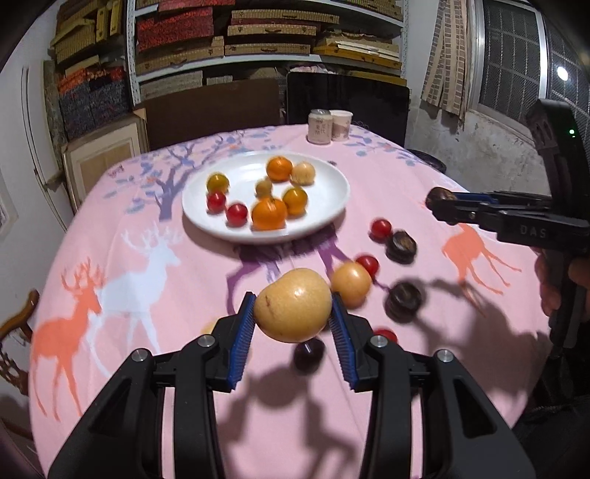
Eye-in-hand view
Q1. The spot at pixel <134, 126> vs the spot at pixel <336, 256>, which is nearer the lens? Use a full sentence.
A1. Between the spot at pixel <134, 126> and the spot at pixel <336, 256>, the one that comes first in depth is the spot at pixel <336, 256>.

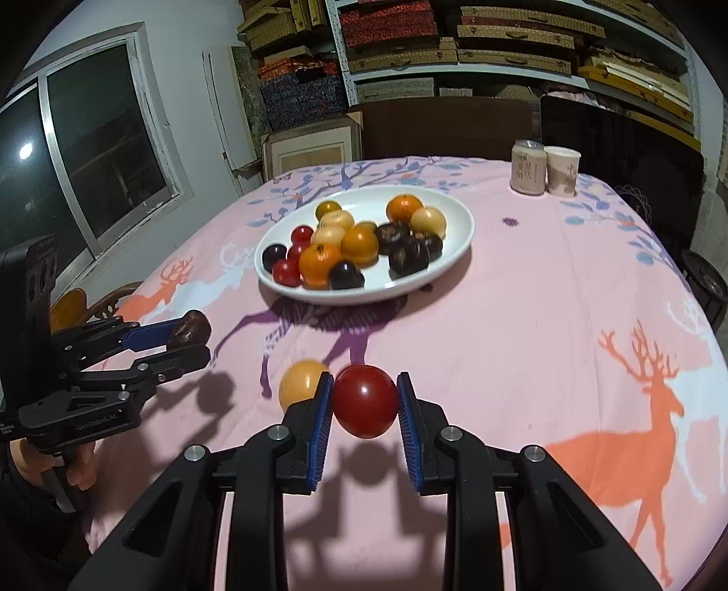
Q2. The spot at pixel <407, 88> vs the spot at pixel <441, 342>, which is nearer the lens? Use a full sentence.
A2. Between the spot at pixel <407, 88> and the spot at pixel <441, 342>, the one that comes first in depth is the spot at pixel <441, 342>.

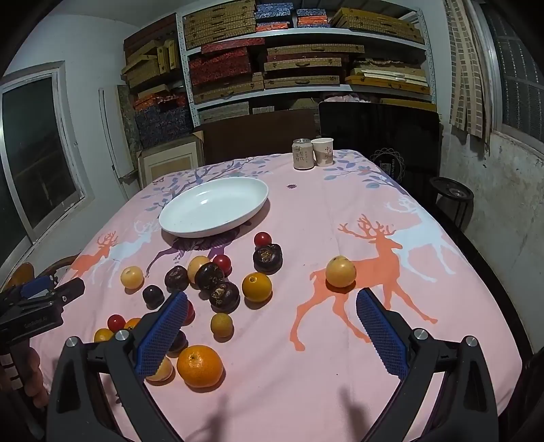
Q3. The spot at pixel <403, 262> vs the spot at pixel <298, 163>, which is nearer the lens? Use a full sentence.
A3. Between the spot at pixel <403, 262> and the spot at pixel <298, 163>, the one that comes first in depth is the spot at pixel <403, 262>.

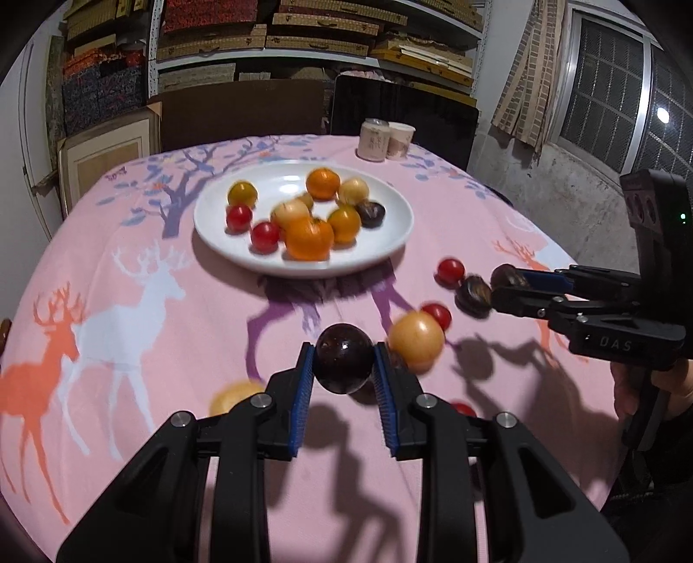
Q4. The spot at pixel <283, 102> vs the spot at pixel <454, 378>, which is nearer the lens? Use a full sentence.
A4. Between the spot at pixel <283, 102> and the spot at pixel <454, 378>, the one that comes first in depth is the spot at pixel <454, 378>.

